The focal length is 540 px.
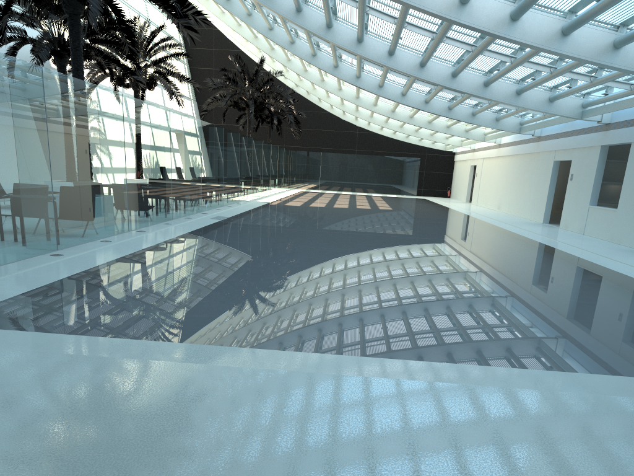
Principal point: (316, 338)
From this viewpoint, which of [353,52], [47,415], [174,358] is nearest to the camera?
[47,415]

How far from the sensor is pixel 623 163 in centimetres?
1758

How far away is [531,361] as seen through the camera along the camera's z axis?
4778 millimetres

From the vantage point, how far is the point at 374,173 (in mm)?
38810

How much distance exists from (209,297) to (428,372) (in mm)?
3075

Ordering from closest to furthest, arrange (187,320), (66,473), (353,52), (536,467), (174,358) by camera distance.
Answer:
(66,473) < (536,467) < (174,358) < (187,320) < (353,52)

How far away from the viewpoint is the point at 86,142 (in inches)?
364

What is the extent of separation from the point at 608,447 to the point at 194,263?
667cm

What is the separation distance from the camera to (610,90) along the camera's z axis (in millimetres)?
14004

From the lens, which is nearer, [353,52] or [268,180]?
[353,52]

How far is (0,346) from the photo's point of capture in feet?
14.1

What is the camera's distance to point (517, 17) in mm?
9473

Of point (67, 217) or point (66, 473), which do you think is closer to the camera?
point (66, 473)

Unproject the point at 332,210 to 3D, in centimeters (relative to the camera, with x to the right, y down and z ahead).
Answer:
(60, -506, 2134)

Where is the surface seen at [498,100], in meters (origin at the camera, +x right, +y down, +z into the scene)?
(5.24, -6.86, 15.58)

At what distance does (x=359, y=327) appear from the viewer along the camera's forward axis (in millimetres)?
5490

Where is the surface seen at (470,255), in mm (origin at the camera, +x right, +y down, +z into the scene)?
(3147, -1701, 11085)

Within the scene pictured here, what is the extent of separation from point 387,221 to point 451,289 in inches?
422

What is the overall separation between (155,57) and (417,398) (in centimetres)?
3446

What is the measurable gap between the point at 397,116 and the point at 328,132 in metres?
13.3

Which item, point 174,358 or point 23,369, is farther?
point 174,358

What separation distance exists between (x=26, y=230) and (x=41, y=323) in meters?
3.44

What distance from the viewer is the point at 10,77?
7103 mm
